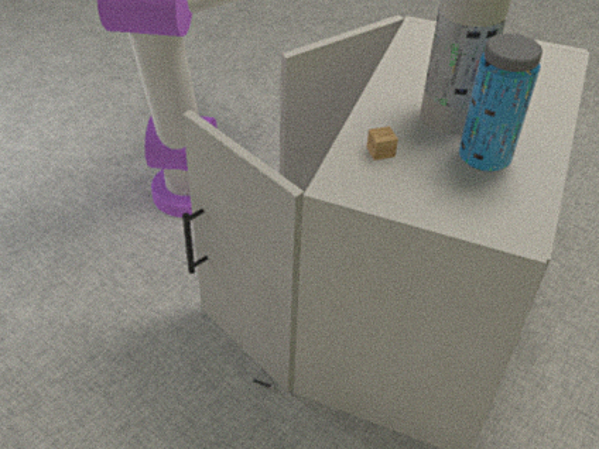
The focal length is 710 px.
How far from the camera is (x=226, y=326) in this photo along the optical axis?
116.3 cm

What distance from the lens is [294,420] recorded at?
1.07 meters

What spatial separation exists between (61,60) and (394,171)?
3.993ft

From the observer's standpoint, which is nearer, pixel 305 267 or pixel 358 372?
pixel 305 267

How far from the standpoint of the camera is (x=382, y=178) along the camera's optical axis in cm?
84.2

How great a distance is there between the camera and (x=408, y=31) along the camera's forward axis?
1086mm

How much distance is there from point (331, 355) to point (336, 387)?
0.07 meters

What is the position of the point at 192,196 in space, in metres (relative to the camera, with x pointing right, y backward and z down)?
(-0.155, -1.022, -0.040)

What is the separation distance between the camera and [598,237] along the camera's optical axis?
137.1 cm

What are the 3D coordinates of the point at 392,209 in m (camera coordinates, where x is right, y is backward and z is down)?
(0.102, -0.805, -0.017)

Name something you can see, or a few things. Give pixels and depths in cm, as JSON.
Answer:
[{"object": "bottle", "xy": [471, 9], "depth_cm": 78.8}, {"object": "block", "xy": [382, 143], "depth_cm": 84.9}, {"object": "jar", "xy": [500, 100], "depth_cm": 78.1}]

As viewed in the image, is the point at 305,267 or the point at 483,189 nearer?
the point at 483,189

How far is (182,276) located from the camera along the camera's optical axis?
4.151 ft

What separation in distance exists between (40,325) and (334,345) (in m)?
0.52

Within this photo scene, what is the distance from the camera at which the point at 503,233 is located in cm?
78.4

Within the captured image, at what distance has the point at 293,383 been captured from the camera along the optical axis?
1.10 metres

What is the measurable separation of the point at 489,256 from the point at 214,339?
0.55 m
